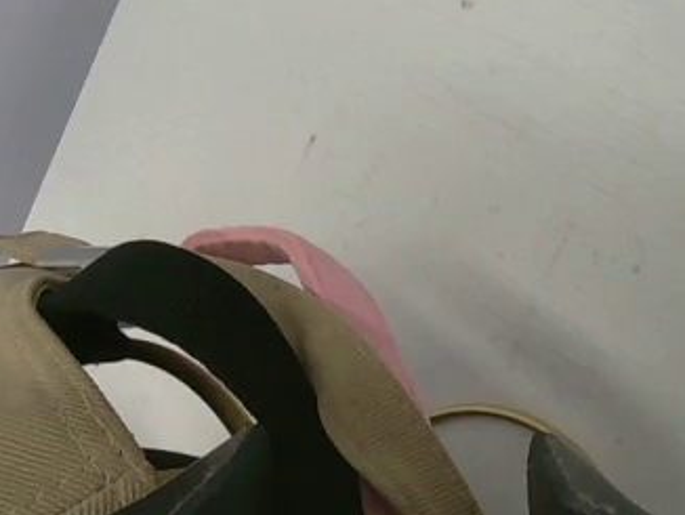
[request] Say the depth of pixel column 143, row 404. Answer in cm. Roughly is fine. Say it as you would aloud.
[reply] forty-seven centimetres
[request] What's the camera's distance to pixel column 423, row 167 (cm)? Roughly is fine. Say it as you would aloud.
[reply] thirty-six centimetres
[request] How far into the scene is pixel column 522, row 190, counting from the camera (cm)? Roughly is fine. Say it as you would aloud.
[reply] thirty-three centimetres
